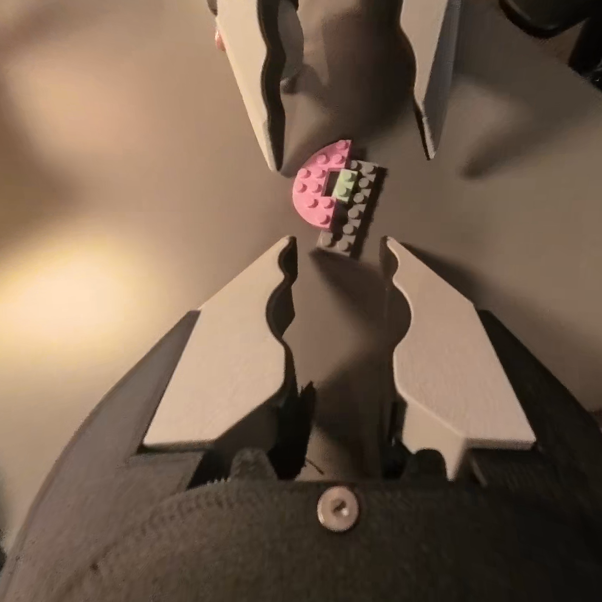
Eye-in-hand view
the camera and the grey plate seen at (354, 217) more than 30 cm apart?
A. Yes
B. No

B

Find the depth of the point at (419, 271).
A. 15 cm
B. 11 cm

B

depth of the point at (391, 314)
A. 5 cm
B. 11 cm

B

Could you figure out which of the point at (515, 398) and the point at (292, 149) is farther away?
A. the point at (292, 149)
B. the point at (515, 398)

A

